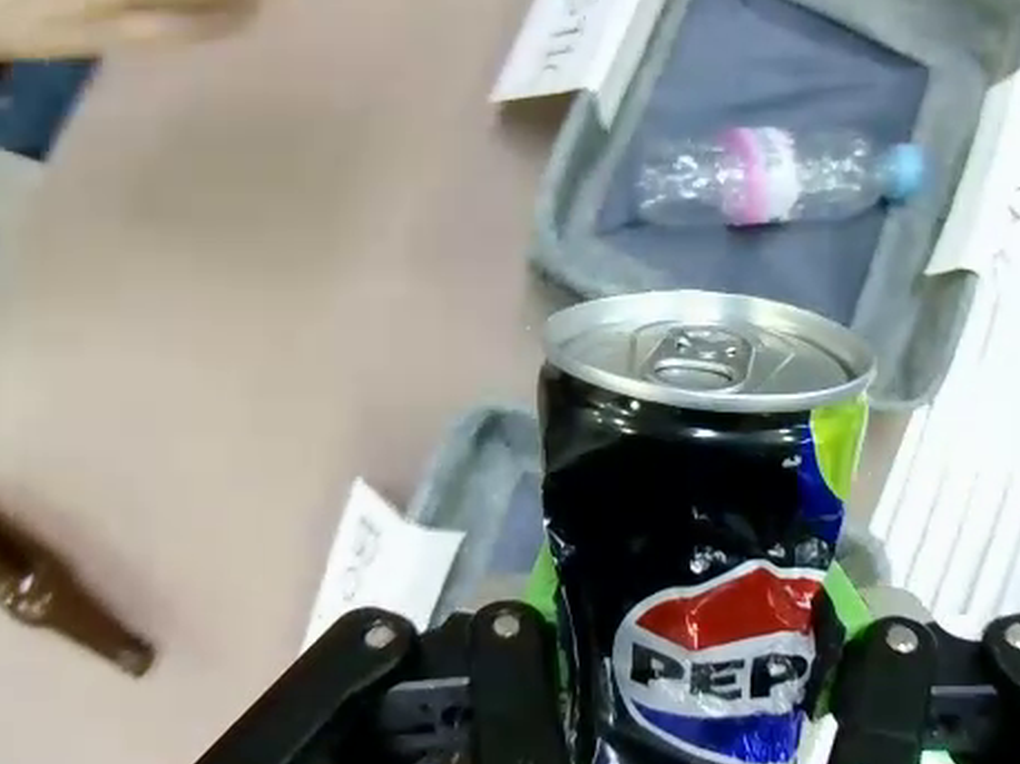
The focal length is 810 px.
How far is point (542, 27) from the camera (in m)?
0.433
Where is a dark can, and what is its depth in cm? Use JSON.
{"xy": [691, 508], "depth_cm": 11.1}
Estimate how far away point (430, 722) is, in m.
0.103
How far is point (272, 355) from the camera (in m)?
0.450
